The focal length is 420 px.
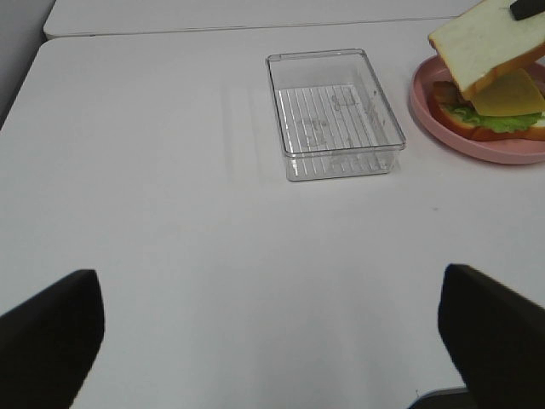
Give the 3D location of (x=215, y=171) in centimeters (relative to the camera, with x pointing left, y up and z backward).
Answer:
(6.4, 1.7, -48.9)

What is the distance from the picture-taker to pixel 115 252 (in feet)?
1.363

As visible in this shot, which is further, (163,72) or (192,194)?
(163,72)

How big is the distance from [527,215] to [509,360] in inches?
16.60

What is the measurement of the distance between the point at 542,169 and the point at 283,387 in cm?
38.9

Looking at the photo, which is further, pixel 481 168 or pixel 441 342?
pixel 481 168

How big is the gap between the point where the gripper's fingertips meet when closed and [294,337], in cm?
25.9

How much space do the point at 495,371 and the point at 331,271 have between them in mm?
309

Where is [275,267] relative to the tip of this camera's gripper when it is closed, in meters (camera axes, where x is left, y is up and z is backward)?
(-0.005, -0.047, -0.286)

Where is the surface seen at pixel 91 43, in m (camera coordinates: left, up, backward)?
(0.281, 0.224, -0.664)

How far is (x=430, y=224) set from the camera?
44.1 centimetres

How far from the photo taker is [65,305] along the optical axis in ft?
0.328

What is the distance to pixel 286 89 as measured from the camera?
0.595 meters

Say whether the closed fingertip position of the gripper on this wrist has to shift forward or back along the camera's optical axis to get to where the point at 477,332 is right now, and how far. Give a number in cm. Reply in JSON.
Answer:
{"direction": "back", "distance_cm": 1.8}

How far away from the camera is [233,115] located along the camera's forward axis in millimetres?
555

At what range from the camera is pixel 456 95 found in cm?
53.0

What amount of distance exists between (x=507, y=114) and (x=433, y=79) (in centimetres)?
12.0

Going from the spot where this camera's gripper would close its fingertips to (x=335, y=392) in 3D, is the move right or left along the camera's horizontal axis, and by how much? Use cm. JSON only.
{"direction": "right", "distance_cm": 5.1}

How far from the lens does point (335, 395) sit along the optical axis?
330 millimetres

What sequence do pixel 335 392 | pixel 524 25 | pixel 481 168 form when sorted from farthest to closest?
pixel 481 168 → pixel 524 25 → pixel 335 392

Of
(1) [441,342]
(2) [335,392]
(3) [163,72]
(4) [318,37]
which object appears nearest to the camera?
(2) [335,392]

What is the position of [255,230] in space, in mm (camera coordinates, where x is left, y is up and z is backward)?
(16, -46, -434)

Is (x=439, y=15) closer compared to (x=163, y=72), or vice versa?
(x=163, y=72)

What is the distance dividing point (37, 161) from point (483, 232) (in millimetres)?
501

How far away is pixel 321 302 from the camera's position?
0.382 metres

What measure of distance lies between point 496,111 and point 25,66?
662 mm

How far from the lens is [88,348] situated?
11.1cm
